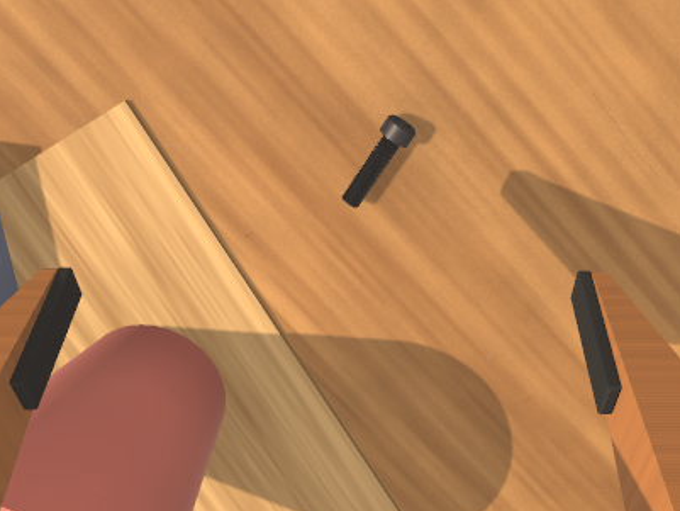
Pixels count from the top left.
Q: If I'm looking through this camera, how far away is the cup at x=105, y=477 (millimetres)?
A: 180
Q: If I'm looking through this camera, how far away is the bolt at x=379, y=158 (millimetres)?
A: 211
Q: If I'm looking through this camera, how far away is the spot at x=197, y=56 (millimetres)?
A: 215
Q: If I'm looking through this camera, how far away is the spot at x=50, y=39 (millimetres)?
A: 221
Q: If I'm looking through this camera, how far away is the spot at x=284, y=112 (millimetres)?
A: 218
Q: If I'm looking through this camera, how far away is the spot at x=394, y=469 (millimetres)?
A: 258
